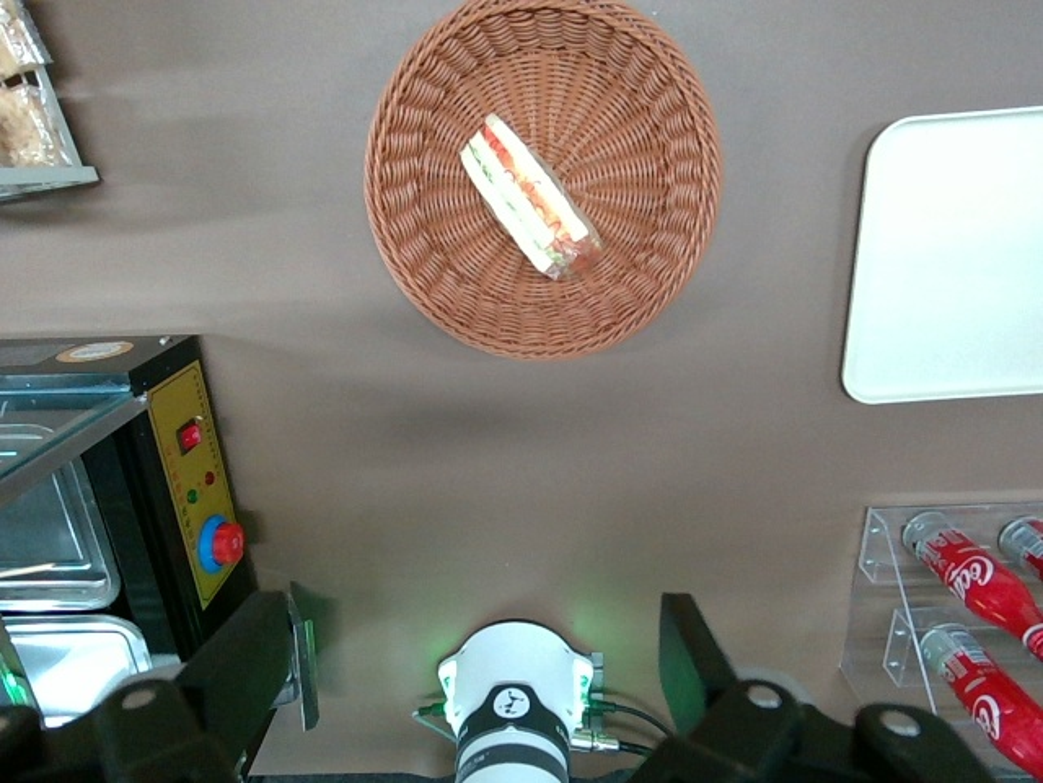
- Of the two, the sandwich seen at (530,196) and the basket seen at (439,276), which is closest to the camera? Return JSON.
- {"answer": "sandwich"}
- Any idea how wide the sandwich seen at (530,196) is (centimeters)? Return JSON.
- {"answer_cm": 5.3}
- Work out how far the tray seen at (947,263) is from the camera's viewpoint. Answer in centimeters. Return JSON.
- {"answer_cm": 58.7}
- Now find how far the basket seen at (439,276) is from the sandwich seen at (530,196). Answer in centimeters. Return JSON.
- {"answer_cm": 13.5}
